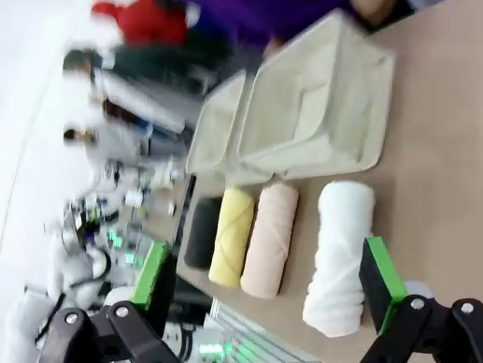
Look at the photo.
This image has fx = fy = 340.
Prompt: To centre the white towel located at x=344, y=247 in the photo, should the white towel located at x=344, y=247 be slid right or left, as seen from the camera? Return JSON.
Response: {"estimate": "left"}

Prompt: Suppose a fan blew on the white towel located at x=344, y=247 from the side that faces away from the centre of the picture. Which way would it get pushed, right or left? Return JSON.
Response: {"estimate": "left"}

